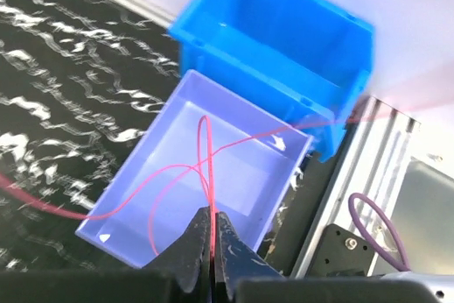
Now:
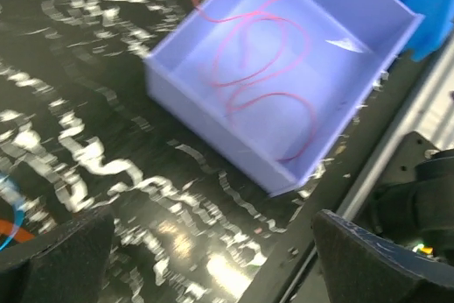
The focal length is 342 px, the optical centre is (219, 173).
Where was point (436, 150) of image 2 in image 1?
[354, 237]
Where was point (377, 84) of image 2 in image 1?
[294, 185]
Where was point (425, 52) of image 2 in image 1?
[327, 156]
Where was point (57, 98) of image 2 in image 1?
[11, 259]
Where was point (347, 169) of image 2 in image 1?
[280, 266]
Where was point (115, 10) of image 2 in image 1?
[54, 167]
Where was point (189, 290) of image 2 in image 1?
out of view
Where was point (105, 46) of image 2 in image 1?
[49, 202]
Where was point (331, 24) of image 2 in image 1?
[247, 139]
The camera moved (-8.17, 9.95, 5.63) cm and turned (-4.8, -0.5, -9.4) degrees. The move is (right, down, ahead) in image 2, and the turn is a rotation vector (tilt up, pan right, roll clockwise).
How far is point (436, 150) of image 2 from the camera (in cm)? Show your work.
Match in image 1: (354, 237)
Lens distortion: small
With the camera's turn undone = (354, 237) rotated by (4.8, 0.5, 9.4) degrees = (346, 229)
Disparity in x = 346 - 436 = -90 px
Pixels from centre = 346 - 219 = 127 px
Depth = (focal length * move right - pixels from centre * move ahead) / disparity = (342 * (-8.17) - 127 * 5.63) / (-90) = (-2794.14 - 715.01) / (-90) = -3509.15 / (-90) = 39.0 cm
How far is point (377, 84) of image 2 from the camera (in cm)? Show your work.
Match in image 1: (294, 185)
Lens distortion: small
With the camera's turn undone = (294, 185) rotated by (4.8, 0.5, 9.4) degrees = (296, 169)
Disparity in y = 169 - 84 = 85 px
Pixels from centre = 169 - 173 = -4 px
Depth = (focal length * move down - pixels from centre * move ahead) / disparity = (342 * 9.95 - (-4) * 5.63) / 85 = (3402.9 - (-22.52)) / 85 = 3425.42 / 85 = 40.3 cm
